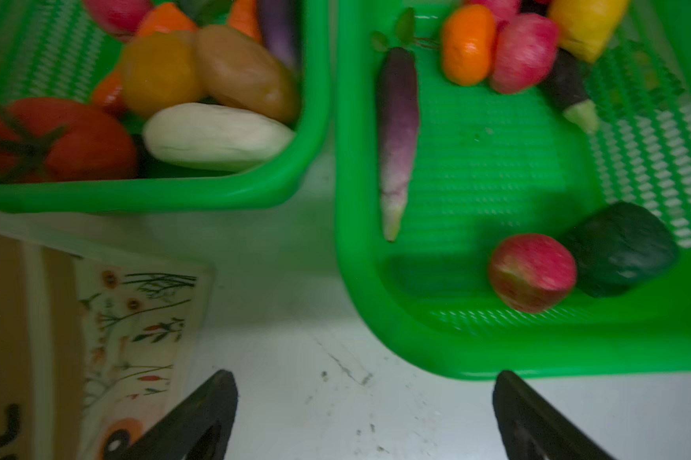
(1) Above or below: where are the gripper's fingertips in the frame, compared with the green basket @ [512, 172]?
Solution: below
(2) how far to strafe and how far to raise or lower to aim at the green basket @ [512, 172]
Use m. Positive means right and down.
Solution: [0.146, -0.024]
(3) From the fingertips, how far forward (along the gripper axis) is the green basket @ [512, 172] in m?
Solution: 0.193
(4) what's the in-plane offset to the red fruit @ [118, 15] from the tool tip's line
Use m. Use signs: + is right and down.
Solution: [-0.226, -0.150]
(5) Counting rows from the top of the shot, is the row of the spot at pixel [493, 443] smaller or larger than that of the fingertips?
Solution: larger
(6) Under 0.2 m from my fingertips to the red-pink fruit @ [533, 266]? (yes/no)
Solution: yes
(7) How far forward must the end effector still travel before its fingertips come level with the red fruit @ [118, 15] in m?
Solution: 0.245
